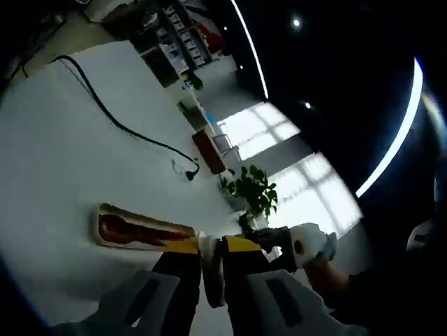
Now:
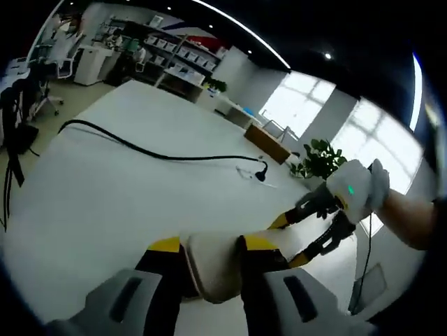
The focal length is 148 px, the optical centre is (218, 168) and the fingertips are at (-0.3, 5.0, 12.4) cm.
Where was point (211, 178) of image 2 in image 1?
[148, 160]
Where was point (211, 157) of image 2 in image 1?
[156, 142]
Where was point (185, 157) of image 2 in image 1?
[136, 133]
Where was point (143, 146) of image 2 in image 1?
[108, 109]
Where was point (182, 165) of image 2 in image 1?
[132, 140]
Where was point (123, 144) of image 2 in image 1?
[94, 99]
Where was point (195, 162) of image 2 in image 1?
[143, 141]
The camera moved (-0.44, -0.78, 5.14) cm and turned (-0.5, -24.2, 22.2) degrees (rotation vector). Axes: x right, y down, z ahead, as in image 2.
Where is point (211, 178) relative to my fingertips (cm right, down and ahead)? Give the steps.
Match in image 1: (148, 160)
Lens distortion: small
With the camera's turn undone = (148, 160) rotated by (0.5, 24.2, -22.2) degrees = (215, 173)
Disparity in y = 173 - 178 = -5 px, too small to triangulate
Depth by eye ≈ 30.9 cm
Right of the camera ≈ -1.6 cm
Down from the camera ≈ 1.9 cm
Offset = (right, down, depth) - fingertips = (-1.6, 1.9, 30.9) - (-0.3, 5.0, 12.4) = (-1.3, -3.1, 18.5) cm
Between the fingers? no
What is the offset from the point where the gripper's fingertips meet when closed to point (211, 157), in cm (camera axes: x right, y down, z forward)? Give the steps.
Match in image 1: (156, 142)
Lens distortion: small
With the camera's turn undone = (156, 142) rotated by (0.5, 24.2, -22.2) degrees = (215, 155)
Disparity in x = 215 - 211 = 4 px, too small to triangulate
Depth by eye ≈ 33.8 cm
Right of the camera = (x - centre x) · depth / focal length = (211 - 218) · 33.8 / 148 = -1.6 cm
Down from the camera = (y - centre y) · depth / focal length = (157 - 168) · 33.8 / 148 = -2.5 cm
Offset = (right, down, depth) - fingertips = (-1.6, -2.5, 33.8) - (-0.3, 5.0, 12.4) = (-1.3, -7.5, 21.4) cm
Between the fingers? no
